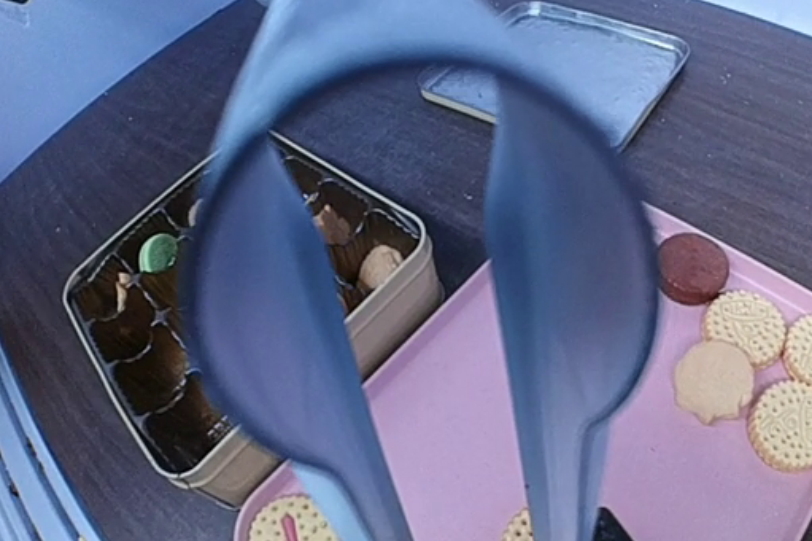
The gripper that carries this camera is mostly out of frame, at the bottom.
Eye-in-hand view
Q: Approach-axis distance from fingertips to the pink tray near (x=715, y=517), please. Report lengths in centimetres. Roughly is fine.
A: 8 cm
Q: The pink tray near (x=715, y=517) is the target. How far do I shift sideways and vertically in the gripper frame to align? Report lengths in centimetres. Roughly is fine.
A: right by 11 cm, down by 12 cm
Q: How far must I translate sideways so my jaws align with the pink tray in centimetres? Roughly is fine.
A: right by 11 cm
